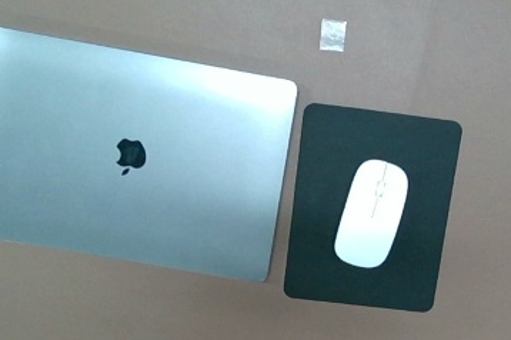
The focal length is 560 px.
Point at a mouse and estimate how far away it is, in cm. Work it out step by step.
Position in the image: (367, 229)
Opposite edges: (357, 266), (387, 162)
Span in the image = √((387 − 357)² + (266 − 162)²) = 108 px
True span ≈ 11.5 cm
Distance = focal length × true span / span in the image = 560 × 11.5 / 108 = 59.6 cm
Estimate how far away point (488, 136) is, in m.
0.570
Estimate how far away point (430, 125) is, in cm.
56.5
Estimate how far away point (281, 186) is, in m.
0.569
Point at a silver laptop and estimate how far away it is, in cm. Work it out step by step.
Position in the image: (126, 155)
Opposite edges: (111, 256), (145, 54)
Span in the image = √((145 − 111)² + (256 − 54)²) = 205 px
True span ≈ 21.0 cm
Distance = focal length × true span / span in the image = 560 × 21.0 / 205 = 57.4 cm
